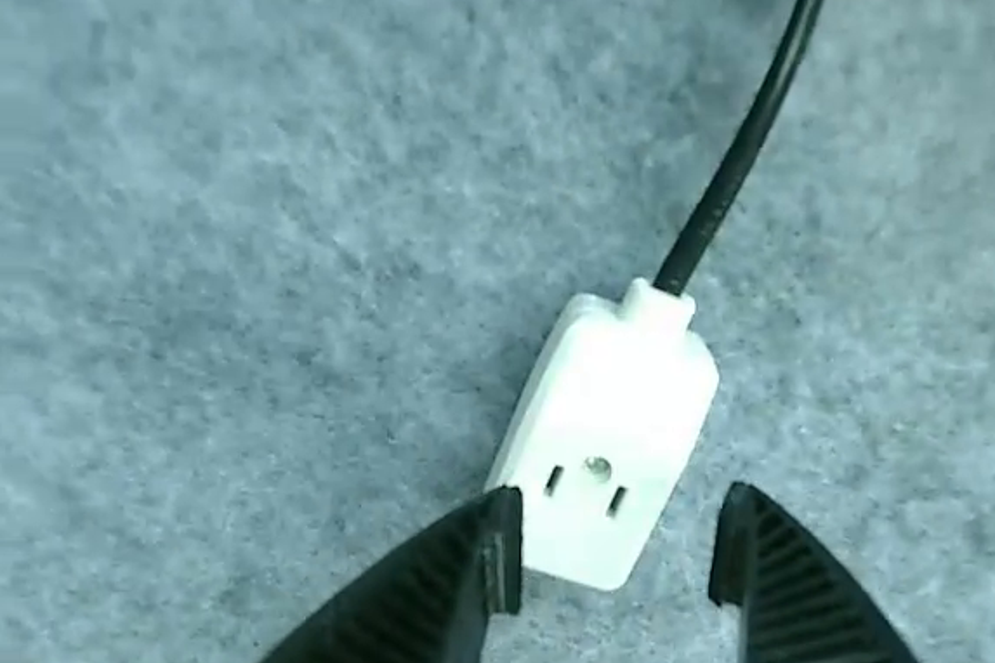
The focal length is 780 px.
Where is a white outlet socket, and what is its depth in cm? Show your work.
Position in the image: (610, 410)
Opposite edges: (545, 574), (661, 289)
Size in pixels = sqrt((661 - 545)^2 + (574 - 289)^2) = 308 px
Physical size: about 5.6 cm
Depth = focal length * physical size / size in pixels = 780 * 5.6 / 308 = 14.2 cm
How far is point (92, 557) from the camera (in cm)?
16.3
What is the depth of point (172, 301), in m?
0.143
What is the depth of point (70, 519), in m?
0.159
